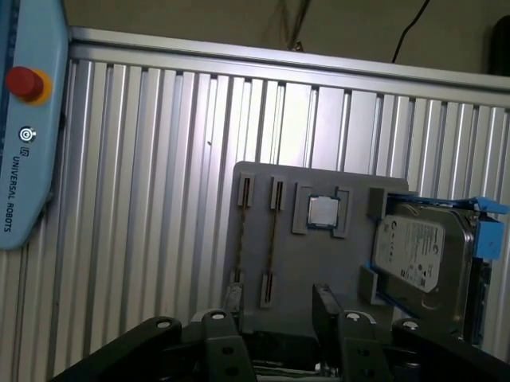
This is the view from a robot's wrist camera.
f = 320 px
Judging by the image, how wide do you think the small square processor chip is (m)? Return JSON.
Answer:
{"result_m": 0.033}
Distance between the grey holder plate seen at (319, 263) and the ribbed metal table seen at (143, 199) please
[m] Return JSON.
Answer:
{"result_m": 0.218}
i need the depth for the ram
[m] Return JSON.
Answer:
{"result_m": 0.365}
If you stretched a string from the ram seen at (270, 243) straight to the teach pendant seen at (29, 136), how long would it be (m)? Return JSON.
Answer:
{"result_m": 0.280}
